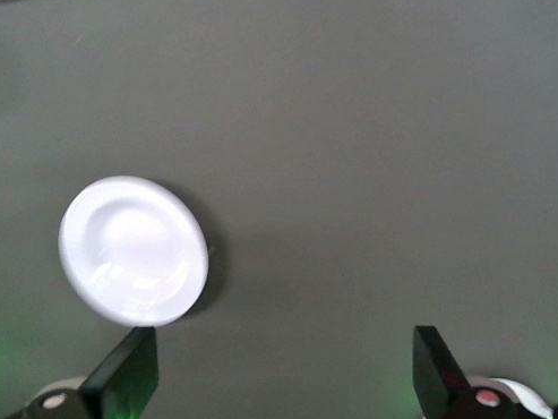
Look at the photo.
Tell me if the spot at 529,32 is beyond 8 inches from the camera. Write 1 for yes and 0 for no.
1
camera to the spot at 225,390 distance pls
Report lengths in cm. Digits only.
70.8
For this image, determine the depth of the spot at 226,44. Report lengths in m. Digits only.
0.543
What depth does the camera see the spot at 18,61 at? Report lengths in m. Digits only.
0.618
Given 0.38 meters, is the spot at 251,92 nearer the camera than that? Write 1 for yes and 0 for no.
0
